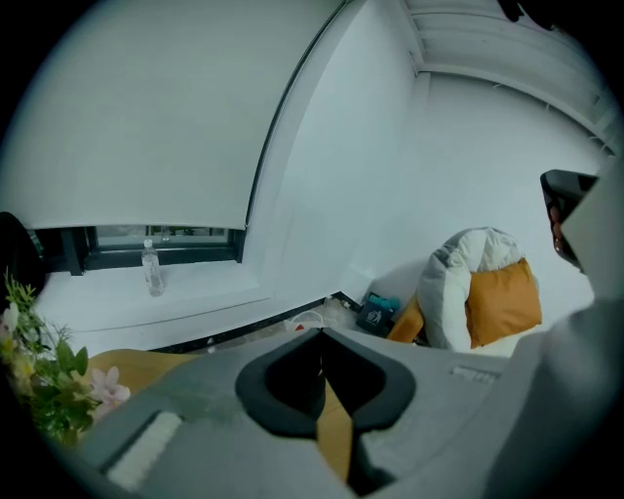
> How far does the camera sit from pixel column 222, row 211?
Pixel column 222, row 211 sits about 60.9 centimetres away.
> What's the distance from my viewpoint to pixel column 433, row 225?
Roughly 100.4 centimetres from the viewpoint.
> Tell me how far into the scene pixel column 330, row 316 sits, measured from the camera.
Roughly 123.8 centimetres from the viewpoint.
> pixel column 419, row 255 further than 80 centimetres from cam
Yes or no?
yes
